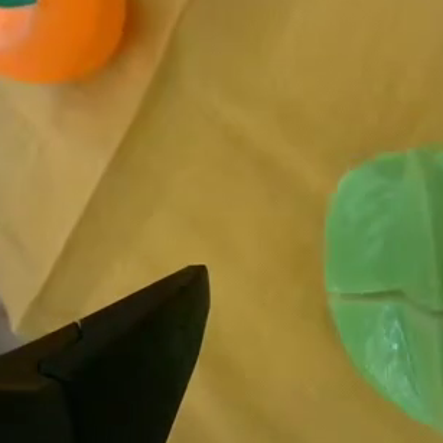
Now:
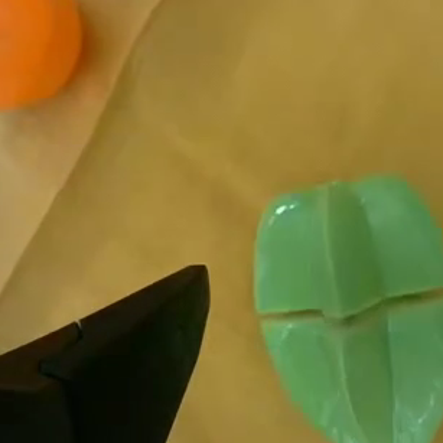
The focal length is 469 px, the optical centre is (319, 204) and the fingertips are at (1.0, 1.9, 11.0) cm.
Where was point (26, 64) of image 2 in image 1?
[76, 35]
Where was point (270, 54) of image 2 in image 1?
[318, 20]
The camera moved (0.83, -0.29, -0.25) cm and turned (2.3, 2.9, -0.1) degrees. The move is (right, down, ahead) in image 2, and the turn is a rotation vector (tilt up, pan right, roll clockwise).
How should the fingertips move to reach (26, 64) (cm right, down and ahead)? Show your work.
Same point in image 1: (76, 35)
Lens distortion: small
With the camera's turn undone = (76, 35) rotated by (-2.3, -2.9, 0.1) degrees = (49, 51)
Shift in x = 49 − 26 = 23 px
Pixels from centre = 49 − 319 = -270 px
Depth = (focal length × move right − pixels from centre × move ahead) ÷ shift = (469 × 0.83 − (-270) × (-0.25)) ÷ 23 = (389.27 − 67.5) ÷ 23 = 321.77 ÷ 23 = 14.0 cm
Right of the camera = (x − centre x) × depth ÷ focal length = (26 − 319) × 14.0 ÷ 469 = -8.7 cm
Down from the camera = (y − centre y) × depth ÷ focal length = (64 − 204) × 14.0 ÷ 469 = -4.2 cm
Offset = (right, down, depth) − fingertips = (-8.7, -4.2, 14.0) − (1.0, 1.9, 11.0) = (-9.7, -6.1, 3.0) cm
Between the fingers? no
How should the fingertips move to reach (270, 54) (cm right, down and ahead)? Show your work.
Same point in image 1: (318, 20)
Lens distortion: small
With the camera's turn undone = (318, 20) rotated by (-2.3, -2.9, 0.1) degrees = (295, 41)
Shift in x = 295 − 270 = 25 px
Pixels from centre = 295 − 319 = -24 px
Depth = (focal length × move right − pixels from centre × move ahead) ÷ shift = (469 × 0.83 − (-24) × (-0.25)) ÷ 25 = (389.27 − 6) ÷ 25 = 383.27 ÷ 25 = 15.3 cm
Right of the camera = (x − centre x) × depth ÷ focal length = (270 − 319) × 15.3 ÷ 469 = -1.6 cm
Down from the camera = (y − centre y) × depth ÷ focal length = (54 − 204) × 15.3 ÷ 469 = -4.9 cm
Offset = (right, down, depth) − fingertips = (-1.6, -4.9, 15.3) − (1.0, 1.9, 11.0) = (-2.6, -6.8, 4.3) cm
Between the fingers? no
